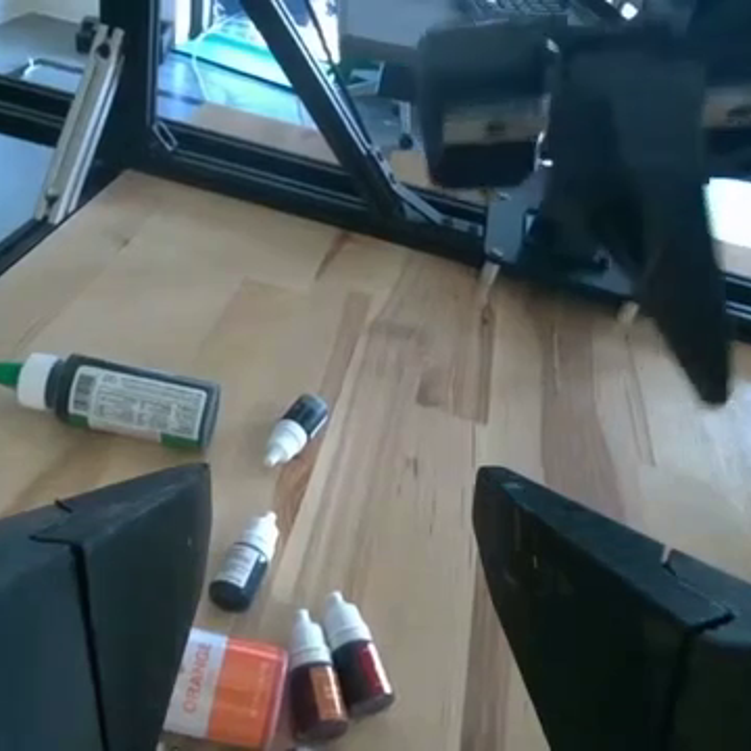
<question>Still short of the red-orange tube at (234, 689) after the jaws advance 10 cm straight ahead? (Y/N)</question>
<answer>N.</answer>
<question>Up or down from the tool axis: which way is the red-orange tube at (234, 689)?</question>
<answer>Down.</answer>
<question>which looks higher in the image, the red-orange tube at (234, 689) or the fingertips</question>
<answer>The fingertips.</answer>
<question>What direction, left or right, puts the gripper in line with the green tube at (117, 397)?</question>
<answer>Left.</answer>
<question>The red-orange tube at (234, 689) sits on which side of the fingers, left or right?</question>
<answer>Left.</answer>
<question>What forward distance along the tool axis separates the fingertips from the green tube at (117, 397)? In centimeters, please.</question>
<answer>20.2 cm.</answer>
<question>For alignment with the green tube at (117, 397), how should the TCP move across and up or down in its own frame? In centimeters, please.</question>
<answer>Left by 9.2 cm, then down by 6.7 cm.</answer>
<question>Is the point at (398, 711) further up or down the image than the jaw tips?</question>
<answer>Down.</answer>
